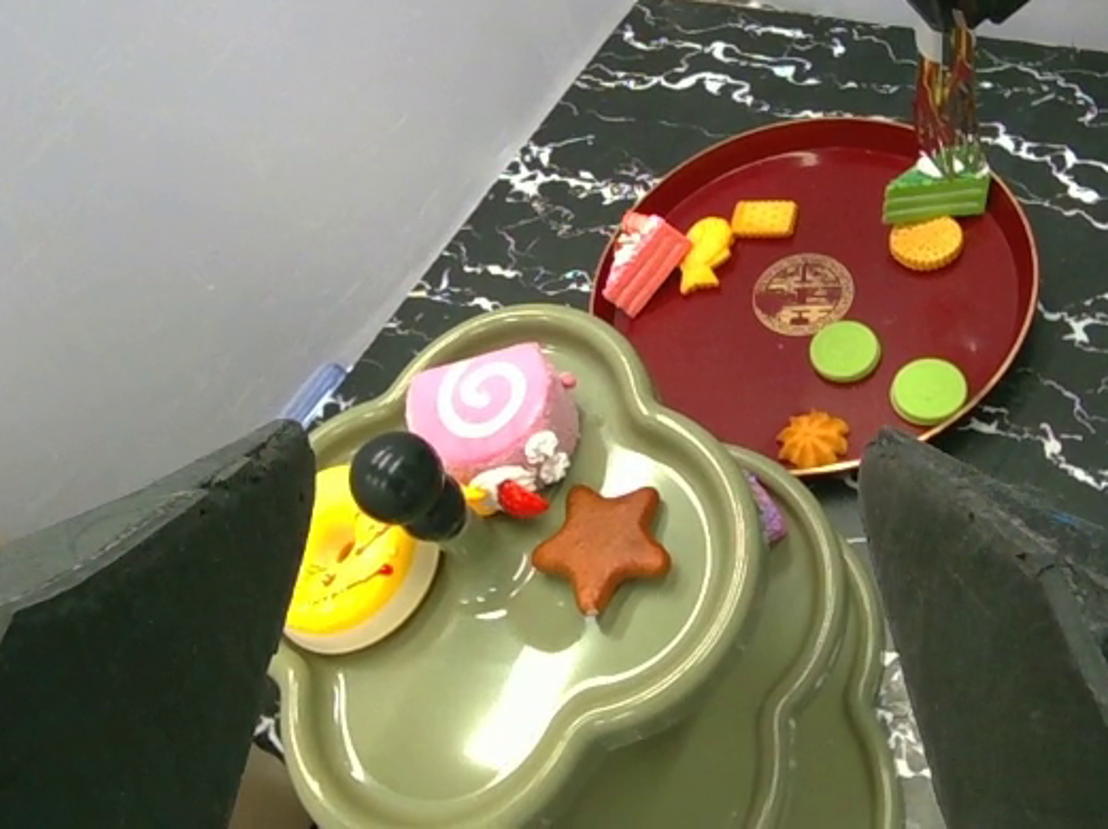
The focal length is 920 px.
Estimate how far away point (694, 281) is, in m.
0.676
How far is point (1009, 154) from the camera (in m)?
0.665
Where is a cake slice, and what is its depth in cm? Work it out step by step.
Pixel: (649, 243)
Opposite edges: (609, 300), (665, 222)
Apparent size = √((665 − 609)² + (300 − 222)²) = 96 px
True size ≈ 7.0 cm
Depth = focal length × true size ÷ apparent size = 920 × 7.0 ÷ 96 = 67.1 cm
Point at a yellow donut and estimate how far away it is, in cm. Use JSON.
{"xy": [366, 562], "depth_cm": 31.7}
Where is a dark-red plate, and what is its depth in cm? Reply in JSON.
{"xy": [717, 339], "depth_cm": 65.1}
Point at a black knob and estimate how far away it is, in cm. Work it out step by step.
Pixel: (405, 489)
Opposite edges: (370, 516), (441, 468)
Apparent size = √((441 − 370)² + (516 − 468)²) = 86 px
True size ≈ 2.6 cm
Depth = focal length × true size ÷ apparent size = 920 × 2.6 ÷ 86 = 27.8 cm
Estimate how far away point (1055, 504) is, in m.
0.517
